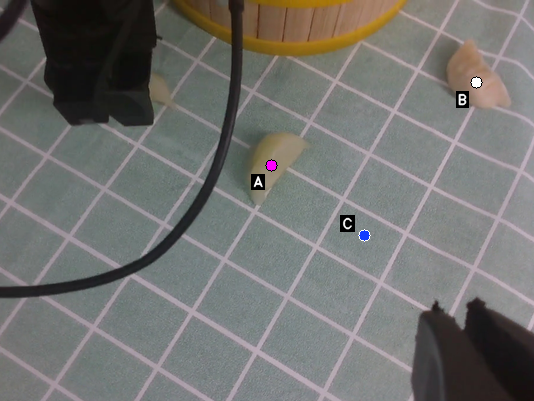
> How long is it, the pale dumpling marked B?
0.048 metres
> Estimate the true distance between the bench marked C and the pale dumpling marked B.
0.136 metres
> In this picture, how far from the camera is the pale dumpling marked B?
0.379 metres
